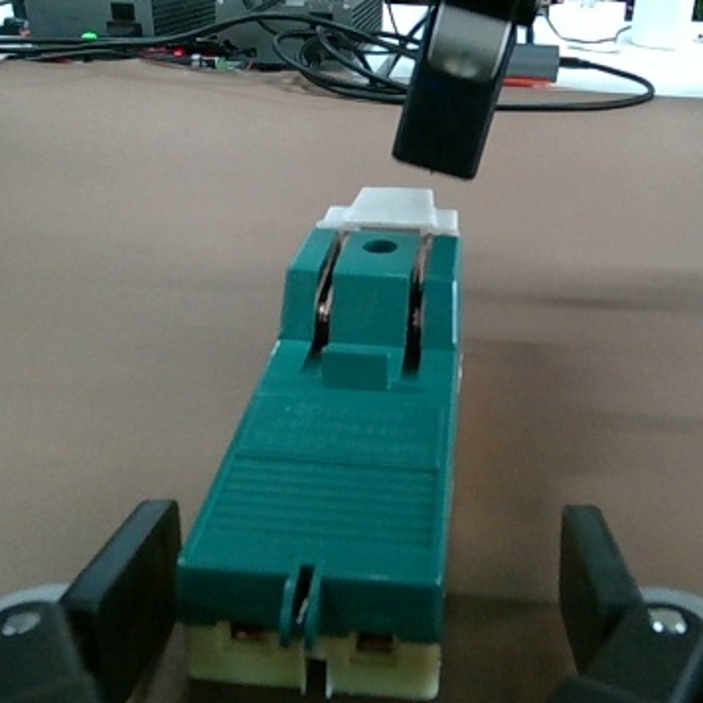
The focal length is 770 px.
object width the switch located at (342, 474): 1.7 in
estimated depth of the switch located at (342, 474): 5.7 in
